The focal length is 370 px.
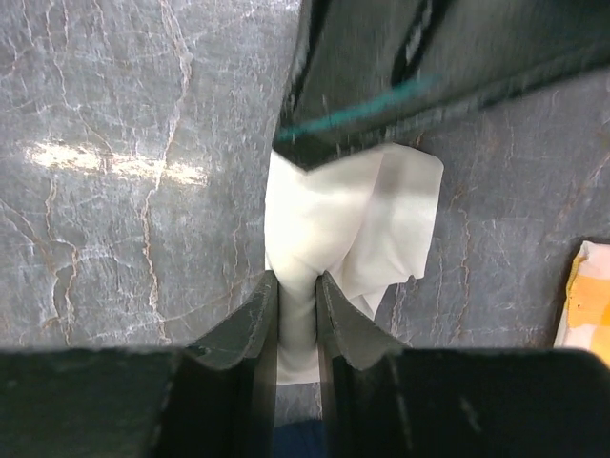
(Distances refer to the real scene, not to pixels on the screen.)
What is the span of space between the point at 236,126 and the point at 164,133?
0.089 feet

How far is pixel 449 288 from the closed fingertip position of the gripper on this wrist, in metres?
0.072

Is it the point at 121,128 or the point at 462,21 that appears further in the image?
the point at 121,128

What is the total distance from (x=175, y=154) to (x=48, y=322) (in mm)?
90

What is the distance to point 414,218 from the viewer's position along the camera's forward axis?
0.481 ft

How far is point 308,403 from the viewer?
0.178 m

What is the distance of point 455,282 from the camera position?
0.169 metres

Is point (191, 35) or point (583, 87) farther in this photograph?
point (583, 87)

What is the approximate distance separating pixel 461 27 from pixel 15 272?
6.79 inches

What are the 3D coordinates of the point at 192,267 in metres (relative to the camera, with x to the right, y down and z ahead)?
(-0.046, 0.016, 0.154)

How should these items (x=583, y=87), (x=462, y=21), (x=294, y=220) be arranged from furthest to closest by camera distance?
(x=583, y=87) → (x=294, y=220) → (x=462, y=21)

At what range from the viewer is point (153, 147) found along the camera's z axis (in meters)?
0.140

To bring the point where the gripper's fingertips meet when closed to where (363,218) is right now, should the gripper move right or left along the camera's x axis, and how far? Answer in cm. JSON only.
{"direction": "right", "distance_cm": 2.4}

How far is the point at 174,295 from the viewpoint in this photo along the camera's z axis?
157 millimetres

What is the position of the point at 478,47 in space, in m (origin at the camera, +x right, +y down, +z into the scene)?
(0.030, -0.031, 0.063)

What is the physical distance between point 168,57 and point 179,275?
0.274 ft

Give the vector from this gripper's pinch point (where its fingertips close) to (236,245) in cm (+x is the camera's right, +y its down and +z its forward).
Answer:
(-2.5, -1.4, 0.5)

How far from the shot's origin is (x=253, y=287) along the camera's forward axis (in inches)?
6.28

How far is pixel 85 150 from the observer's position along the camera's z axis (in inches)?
5.42

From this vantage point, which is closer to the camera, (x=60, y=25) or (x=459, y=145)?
(x=60, y=25)

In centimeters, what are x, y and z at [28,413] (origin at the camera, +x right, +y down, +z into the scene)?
(-2.3, 1.5, 3.1)

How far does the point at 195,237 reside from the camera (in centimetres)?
15.1

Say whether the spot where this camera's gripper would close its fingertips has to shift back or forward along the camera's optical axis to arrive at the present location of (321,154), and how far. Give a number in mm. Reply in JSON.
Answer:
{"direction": "back", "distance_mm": 58}

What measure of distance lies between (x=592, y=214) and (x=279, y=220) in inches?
5.67

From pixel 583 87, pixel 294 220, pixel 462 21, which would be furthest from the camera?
pixel 583 87

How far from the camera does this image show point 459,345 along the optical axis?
0.179 metres

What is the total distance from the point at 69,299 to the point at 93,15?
0.354ft
